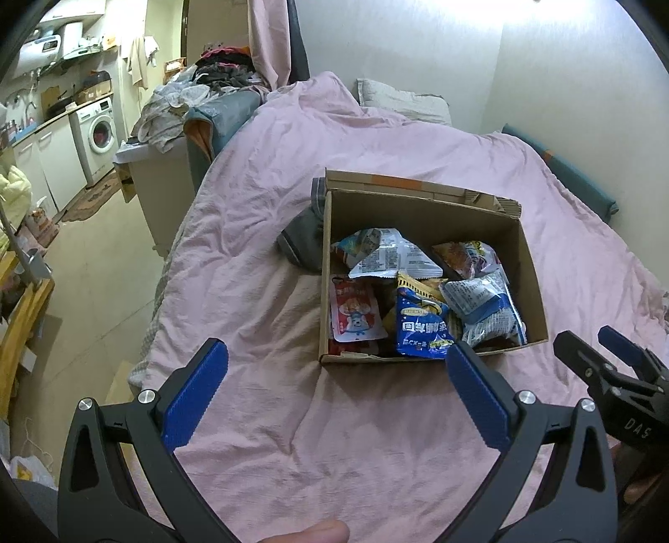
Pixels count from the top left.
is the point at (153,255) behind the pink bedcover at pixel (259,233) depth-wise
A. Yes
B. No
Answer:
A
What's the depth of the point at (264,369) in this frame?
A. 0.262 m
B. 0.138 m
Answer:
A
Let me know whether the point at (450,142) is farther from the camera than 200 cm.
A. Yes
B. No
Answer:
B
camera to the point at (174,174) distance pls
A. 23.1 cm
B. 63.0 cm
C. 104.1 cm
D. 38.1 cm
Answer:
B
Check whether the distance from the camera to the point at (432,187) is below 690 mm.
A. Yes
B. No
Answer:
A
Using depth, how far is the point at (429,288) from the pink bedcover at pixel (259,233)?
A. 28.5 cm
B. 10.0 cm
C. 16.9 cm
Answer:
A
